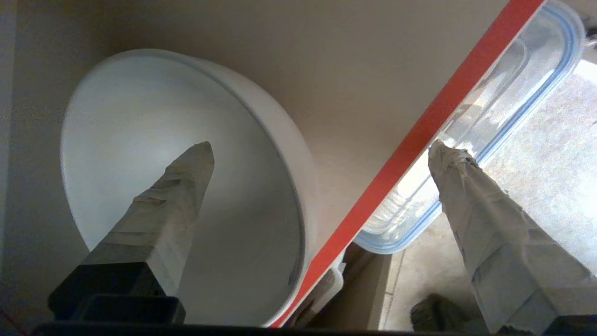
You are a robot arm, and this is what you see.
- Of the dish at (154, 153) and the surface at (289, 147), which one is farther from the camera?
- The dish at (154, 153)
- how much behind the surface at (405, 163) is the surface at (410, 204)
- Approximately 19.8 centimetres
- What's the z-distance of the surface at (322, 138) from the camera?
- Approximately 14.6 centimetres
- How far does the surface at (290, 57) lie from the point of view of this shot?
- Approximately 14.1 centimetres
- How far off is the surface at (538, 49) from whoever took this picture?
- Approximately 25.5 centimetres
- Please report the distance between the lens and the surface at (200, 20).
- Approximately 15.3 centimetres
